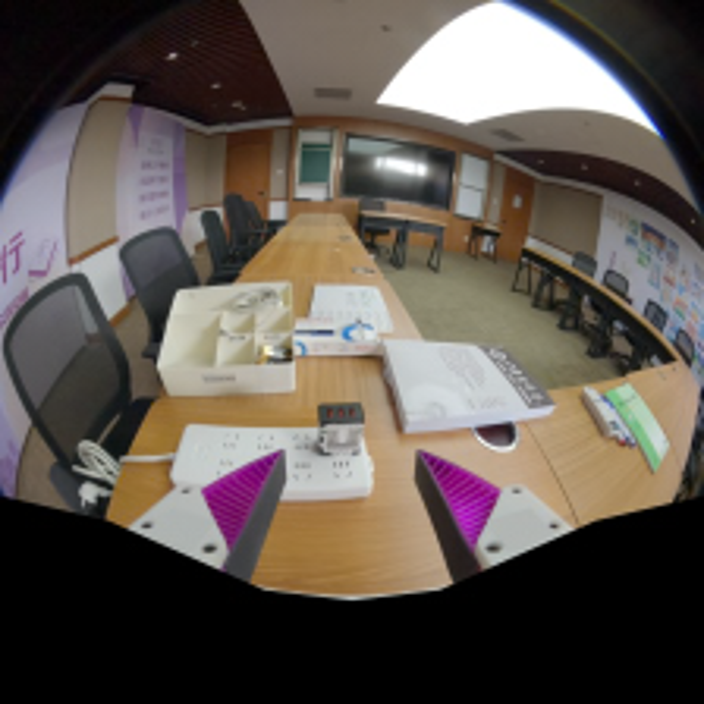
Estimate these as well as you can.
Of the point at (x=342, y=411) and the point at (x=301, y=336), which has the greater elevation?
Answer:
The point at (x=342, y=411) is higher.
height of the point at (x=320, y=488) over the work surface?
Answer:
It's 2.8 cm up.
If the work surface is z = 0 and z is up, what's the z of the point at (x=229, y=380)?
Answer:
Its height is 2.7 cm.
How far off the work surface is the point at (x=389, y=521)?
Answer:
It's 0.0 cm up.
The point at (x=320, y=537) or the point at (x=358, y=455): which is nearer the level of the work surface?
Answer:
It's the point at (x=320, y=537).
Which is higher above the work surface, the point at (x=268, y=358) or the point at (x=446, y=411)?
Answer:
It's the point at (x=268, y=358).
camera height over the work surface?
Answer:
The camera is at 27.7 cm.
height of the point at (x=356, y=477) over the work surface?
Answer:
Its height is 2.9 cm.
